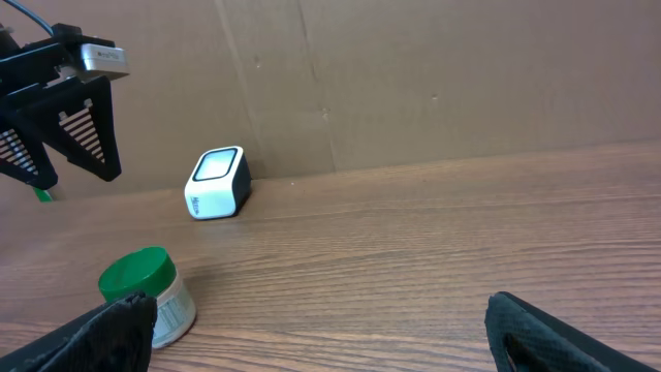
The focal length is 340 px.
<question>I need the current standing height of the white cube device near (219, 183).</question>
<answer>8.5 centimeters</answer>
